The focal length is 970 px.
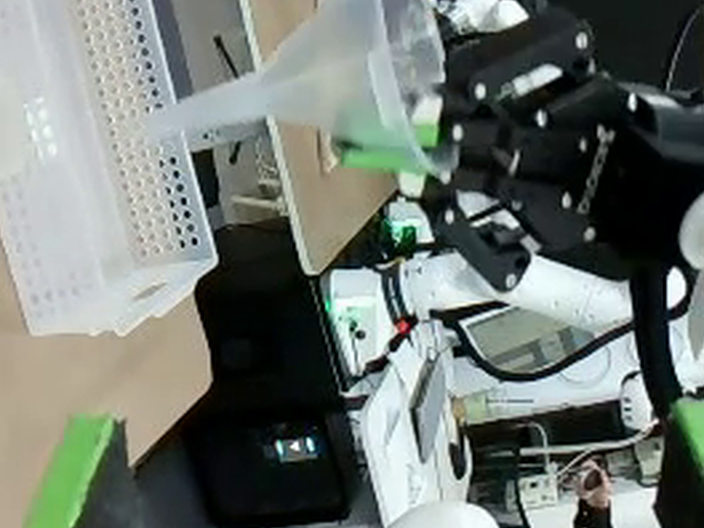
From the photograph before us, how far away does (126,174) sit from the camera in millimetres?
820

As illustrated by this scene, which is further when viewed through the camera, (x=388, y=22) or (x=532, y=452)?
(x=532, y=452)

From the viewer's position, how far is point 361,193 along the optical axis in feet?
7.464

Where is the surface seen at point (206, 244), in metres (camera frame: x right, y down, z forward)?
(-0.124, -0.016, 0.820)

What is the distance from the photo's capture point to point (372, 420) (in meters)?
1.887

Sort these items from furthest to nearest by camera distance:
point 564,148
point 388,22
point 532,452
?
point 532,452
point 564,148
point 388,22

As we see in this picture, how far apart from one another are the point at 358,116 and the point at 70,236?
1.076ft

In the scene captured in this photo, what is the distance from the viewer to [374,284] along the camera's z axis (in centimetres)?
195.3

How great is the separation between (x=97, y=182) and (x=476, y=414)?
240.6cm

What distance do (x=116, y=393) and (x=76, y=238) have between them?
0.180 m

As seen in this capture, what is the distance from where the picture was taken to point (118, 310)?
2.172ft

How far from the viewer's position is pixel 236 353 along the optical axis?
6.568 feet

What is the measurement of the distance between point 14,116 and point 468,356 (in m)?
2.601

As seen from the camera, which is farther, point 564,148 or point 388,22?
point 564,148

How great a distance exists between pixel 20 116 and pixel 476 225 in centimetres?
20.2

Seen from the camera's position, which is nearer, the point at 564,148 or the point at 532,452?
the point at 564,148

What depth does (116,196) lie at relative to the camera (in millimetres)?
823

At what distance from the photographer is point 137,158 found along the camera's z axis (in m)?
0.812

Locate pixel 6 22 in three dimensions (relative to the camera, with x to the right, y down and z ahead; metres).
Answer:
(-0.240, -0.162, 0.624)

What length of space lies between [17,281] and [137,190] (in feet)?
0.640

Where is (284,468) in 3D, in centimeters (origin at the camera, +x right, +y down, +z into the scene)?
(-20.1, 59.9, 279.2)

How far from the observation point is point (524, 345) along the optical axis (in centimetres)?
294.0

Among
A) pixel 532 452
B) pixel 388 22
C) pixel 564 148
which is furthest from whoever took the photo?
pixel 532 452
